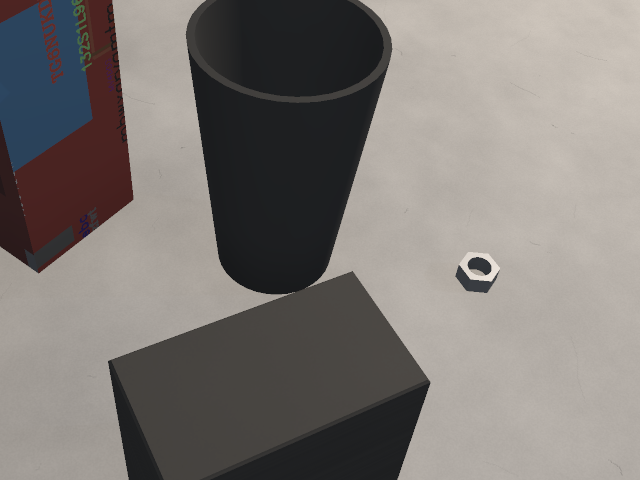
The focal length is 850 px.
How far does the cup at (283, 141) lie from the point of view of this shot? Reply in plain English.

About 28.9cm from the camera.

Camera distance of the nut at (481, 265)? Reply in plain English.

Maybe 38.3cm.

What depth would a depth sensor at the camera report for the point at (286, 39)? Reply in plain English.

I'd say 33.6cm.

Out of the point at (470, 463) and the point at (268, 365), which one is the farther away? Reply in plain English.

That would be the point at (470, 463).

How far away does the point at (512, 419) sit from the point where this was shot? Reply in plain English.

About 33.6cm from the camera.

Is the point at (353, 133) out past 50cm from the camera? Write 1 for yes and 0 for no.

0

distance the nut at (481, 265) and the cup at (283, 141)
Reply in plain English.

I get 13.5cm.

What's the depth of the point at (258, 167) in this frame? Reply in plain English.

Roughly 30.1cm from the viewpoint.

